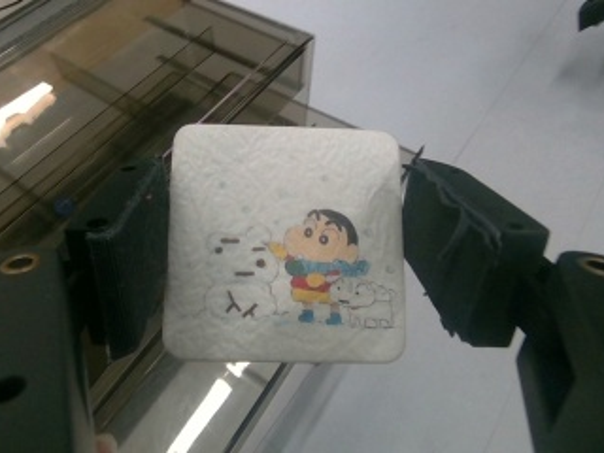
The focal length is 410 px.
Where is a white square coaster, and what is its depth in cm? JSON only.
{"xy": [284, 282], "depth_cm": 8.9}
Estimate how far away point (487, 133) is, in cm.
31.6
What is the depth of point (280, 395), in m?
0.222
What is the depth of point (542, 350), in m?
0.065
